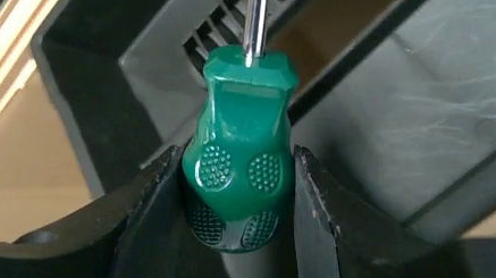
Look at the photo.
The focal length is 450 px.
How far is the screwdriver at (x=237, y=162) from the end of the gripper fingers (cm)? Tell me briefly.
roughly 3.3 cm
